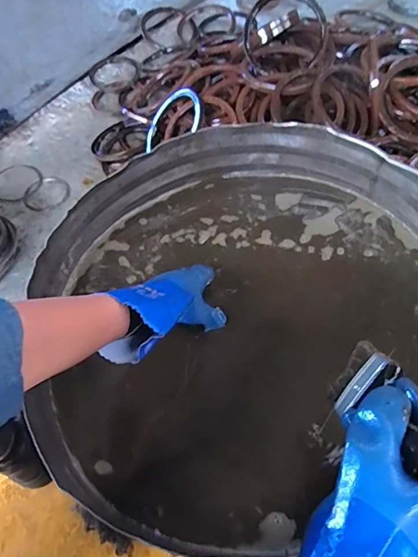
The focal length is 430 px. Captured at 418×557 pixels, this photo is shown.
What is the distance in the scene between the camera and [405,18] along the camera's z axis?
1440 millimetres

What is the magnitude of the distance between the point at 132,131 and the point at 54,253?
667mm

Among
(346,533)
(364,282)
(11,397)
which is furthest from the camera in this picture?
(364,282)

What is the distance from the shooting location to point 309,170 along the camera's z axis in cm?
69.2

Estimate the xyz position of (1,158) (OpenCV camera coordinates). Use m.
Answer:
(-0.551, -0.317, 1.192)

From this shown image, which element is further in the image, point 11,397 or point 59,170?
point 59,170

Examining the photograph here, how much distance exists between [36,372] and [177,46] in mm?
1302

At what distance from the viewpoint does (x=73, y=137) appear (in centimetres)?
122.3

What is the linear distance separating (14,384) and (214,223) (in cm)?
40.7

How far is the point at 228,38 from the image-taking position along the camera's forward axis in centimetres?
134.2

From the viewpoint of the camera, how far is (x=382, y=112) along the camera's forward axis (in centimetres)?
95.7

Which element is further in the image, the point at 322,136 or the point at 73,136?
the point at 73,136

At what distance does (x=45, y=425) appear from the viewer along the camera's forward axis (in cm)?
47.9

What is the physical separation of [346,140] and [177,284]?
0.318 m

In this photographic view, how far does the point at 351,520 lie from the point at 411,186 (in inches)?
19.04

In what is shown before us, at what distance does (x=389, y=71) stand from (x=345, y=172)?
469mm

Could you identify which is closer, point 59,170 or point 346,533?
point 346,533

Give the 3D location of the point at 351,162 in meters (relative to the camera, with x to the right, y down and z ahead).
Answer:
(0.211, -0.172, 0.643)

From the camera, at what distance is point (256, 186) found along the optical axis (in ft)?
2.564

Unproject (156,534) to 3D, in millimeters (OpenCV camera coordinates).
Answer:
(-57, 279, 453)

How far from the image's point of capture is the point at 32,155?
47.57 inches

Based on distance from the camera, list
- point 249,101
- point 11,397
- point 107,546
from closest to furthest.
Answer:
point 11,397
point 107,546
point 249,101

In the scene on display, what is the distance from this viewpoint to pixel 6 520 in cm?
77.0
